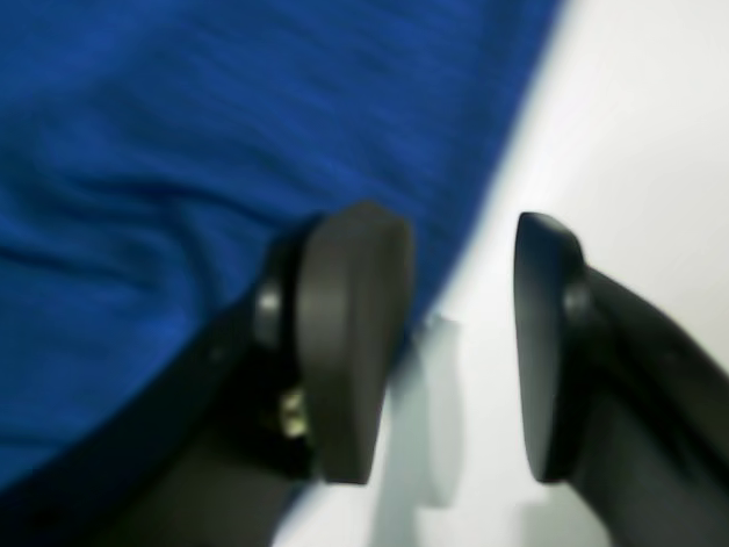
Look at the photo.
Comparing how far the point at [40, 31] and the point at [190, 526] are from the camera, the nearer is the point at [190, 526].
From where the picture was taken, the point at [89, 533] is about 58 millimetres away.
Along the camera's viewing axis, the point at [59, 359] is 189 millimetres out.
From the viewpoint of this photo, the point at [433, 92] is 174 millimetres away.
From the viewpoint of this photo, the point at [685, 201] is 158 millimetres away.
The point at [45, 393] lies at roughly 189 millimetres from the camera.
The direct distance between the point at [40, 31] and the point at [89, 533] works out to 179 millimetres.
